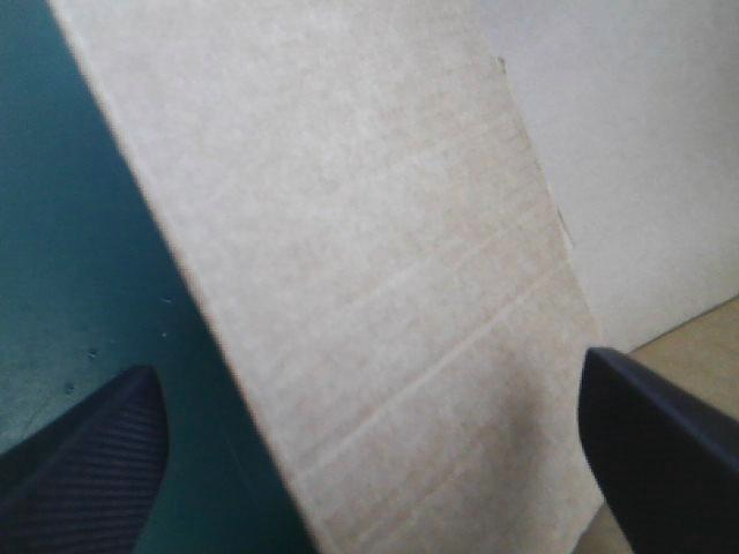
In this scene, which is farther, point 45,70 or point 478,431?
point 45,70

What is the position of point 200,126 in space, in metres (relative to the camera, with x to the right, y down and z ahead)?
(-0.026, -0.019, 0.089)

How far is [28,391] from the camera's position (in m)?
0.20

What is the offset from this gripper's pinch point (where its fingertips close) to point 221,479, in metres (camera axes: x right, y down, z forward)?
(-0.052, 0.050, 0.082)

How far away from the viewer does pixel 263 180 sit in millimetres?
94

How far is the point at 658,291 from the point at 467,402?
0.15 m

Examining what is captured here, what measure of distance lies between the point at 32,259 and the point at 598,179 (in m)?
0.21

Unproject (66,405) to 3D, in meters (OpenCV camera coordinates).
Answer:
(-0.101, 0.053, 0.195)

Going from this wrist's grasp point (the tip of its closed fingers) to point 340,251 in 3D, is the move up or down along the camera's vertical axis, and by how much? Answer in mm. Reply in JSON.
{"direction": "up", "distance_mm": 31}

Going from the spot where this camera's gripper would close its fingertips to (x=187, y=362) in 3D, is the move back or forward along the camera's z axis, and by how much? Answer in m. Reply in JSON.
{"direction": "forward", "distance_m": 0.081}

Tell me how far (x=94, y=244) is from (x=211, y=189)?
4.92 inches

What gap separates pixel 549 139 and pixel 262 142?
0.515ft

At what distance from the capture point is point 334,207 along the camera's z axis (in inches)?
4.03

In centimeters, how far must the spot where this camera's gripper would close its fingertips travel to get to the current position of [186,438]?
10.8

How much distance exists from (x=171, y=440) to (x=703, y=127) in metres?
0.24

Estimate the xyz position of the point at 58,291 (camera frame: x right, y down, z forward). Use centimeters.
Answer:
(-10.3, 1.4, 19.4)

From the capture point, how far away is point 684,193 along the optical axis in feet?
0.76

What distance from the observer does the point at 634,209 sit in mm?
229

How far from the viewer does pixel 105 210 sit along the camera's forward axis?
193 mm

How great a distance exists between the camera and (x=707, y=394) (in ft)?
0.69

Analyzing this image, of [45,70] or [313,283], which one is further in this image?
[45,70]

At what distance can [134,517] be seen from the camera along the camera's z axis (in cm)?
10.4

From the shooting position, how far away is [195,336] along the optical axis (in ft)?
0.66

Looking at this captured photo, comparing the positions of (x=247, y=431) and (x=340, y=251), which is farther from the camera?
(x=247, y=431)
